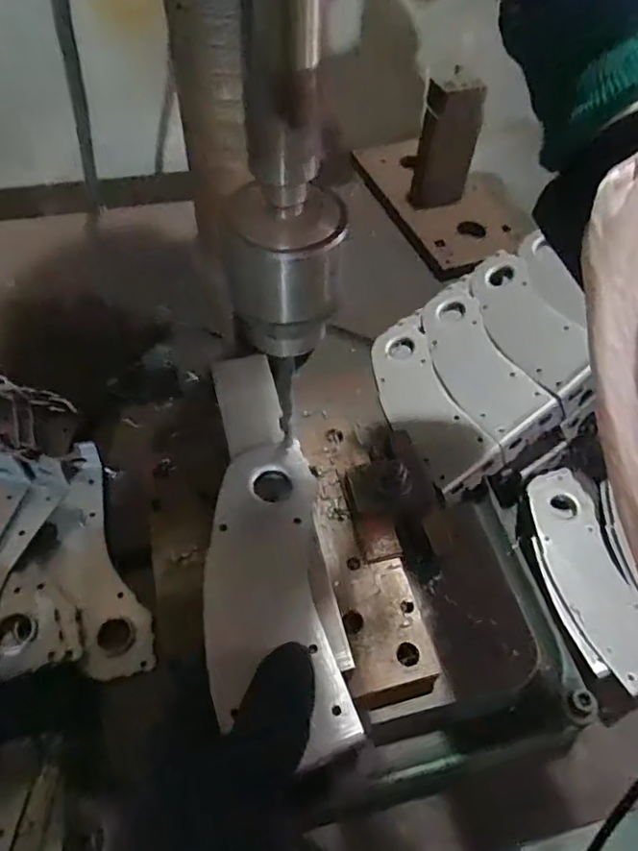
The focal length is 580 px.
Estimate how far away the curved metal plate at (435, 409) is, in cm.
52.7
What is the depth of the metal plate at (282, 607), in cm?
31.0
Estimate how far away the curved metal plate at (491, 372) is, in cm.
53.2
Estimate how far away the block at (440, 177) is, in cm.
76.8
